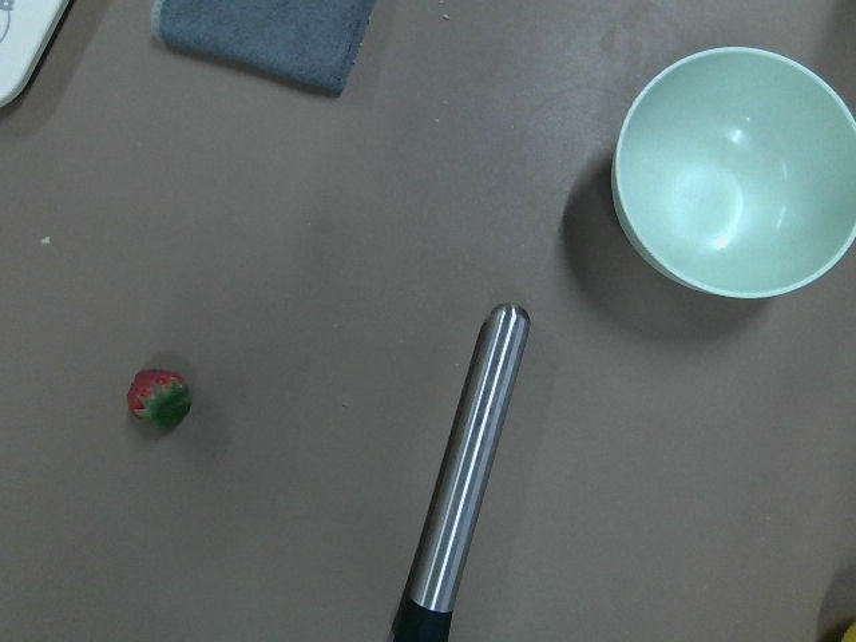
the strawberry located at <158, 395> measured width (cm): 3
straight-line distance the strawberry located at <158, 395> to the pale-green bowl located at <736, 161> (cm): 36
